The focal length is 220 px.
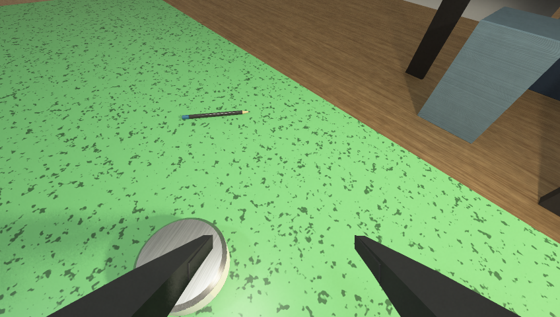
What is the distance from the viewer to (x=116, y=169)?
0.309 meters

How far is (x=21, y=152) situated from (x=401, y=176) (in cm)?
56.4

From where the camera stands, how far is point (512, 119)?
156.7cm

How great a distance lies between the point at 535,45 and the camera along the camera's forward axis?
99.2 cm

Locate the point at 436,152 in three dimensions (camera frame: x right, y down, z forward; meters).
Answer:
(0.927, -0.033, 1.297)

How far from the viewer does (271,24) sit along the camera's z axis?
2518mm

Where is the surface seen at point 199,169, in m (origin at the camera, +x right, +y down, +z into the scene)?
(-0.117, 0.016, 0.318)

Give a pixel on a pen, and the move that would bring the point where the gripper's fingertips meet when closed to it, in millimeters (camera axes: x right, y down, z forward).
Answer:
[214,114], offset (-120, -133, 250)

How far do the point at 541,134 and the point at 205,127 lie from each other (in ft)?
7.205

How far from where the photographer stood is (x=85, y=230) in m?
0.252

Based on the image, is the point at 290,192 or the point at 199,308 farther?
the point at 290,192

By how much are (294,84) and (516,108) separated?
213.7cm

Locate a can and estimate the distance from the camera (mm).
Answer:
[208,271], 200 mm

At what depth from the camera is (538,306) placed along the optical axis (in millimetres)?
229

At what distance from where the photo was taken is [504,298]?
0.761 ft

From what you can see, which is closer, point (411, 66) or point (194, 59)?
point (194, 59)

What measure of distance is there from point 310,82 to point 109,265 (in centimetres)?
172.4

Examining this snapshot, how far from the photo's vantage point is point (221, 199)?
11.37 inches

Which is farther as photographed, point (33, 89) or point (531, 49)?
point (531, 49)
